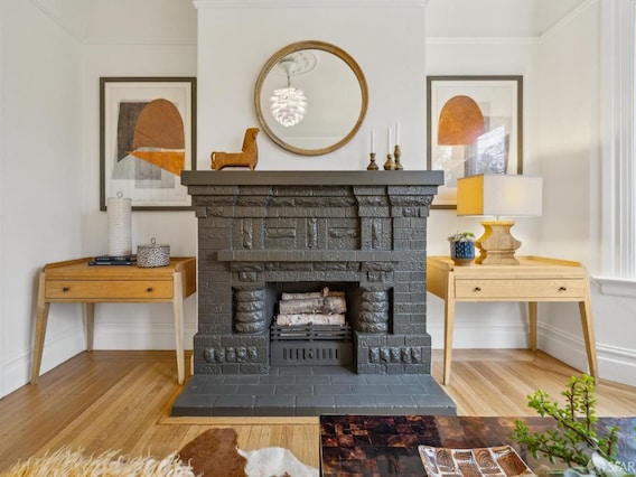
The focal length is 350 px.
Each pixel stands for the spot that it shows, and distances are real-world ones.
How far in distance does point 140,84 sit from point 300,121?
4.68ft

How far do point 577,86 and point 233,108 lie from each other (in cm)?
248

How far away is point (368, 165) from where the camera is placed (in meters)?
2.41

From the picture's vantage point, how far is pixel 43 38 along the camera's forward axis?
2423 millimetres

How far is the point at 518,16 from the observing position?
2.95m

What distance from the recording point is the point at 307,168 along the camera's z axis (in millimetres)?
2511

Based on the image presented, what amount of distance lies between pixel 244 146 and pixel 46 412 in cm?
193

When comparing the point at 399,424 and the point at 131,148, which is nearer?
the point at 399,424

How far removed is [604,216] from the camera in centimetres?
245

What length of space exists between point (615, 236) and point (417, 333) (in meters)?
1.47

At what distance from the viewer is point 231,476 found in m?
1.43

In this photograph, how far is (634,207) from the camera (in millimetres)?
2356

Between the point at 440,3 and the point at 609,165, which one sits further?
the point at 440,3

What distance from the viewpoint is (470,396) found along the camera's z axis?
215 cm

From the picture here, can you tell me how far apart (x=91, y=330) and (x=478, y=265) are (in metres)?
3.02

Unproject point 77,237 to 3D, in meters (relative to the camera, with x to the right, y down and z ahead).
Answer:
(-1.95, 0.00, 2.78)

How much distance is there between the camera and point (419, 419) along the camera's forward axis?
119 cm

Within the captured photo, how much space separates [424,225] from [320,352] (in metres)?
1.09

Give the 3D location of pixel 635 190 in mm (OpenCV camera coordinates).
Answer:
(2035, -306, 2352)

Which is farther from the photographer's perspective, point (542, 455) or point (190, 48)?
point (190, 48)

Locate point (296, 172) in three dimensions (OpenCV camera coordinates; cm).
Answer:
(-14, -40, 215)

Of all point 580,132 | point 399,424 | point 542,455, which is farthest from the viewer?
point 580,132

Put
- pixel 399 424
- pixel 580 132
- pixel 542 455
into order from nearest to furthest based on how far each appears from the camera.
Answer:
pixel 542 455 → pixel 399 424 → pixel 580 132
